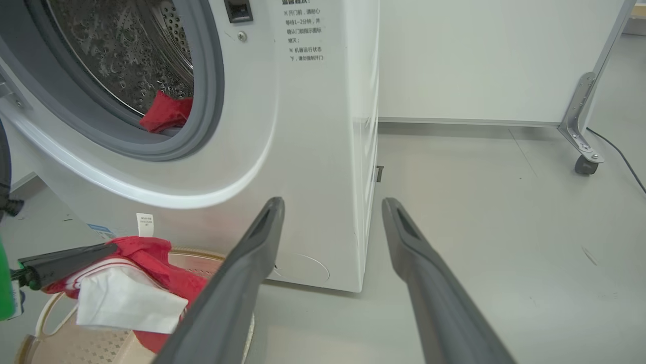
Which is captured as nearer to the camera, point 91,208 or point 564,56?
point 91,208

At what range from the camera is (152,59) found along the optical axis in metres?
0.567

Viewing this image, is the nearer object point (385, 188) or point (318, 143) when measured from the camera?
point (318, 143)

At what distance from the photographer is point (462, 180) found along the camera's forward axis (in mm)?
661

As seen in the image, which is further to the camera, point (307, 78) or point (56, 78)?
point (56, 78)

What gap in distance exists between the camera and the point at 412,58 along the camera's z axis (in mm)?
702

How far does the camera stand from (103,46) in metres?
0.435

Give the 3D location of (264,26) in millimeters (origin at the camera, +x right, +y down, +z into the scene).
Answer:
(-50, -130, 215)

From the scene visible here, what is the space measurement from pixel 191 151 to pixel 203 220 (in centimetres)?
11.2

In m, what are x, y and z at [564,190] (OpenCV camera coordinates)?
(0.593, 0.019, 0.587)

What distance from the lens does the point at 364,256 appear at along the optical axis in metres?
0.431

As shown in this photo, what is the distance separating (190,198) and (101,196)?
17.2 cm

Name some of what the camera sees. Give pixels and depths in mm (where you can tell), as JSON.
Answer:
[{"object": "white panel", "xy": [481, 59], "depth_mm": 667}, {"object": "steel drum", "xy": [125, 59], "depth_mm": 490}, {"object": "caster", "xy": [585, 164], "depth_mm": 607}, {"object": "dark cable", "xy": [623, 157]}, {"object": "grey rubber ring", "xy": [212, 101]}]

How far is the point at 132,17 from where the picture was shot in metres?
0.528

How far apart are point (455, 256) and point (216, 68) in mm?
504

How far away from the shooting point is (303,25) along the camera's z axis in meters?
0.197

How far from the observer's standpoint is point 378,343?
1.203 feet

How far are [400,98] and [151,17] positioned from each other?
0.661 m
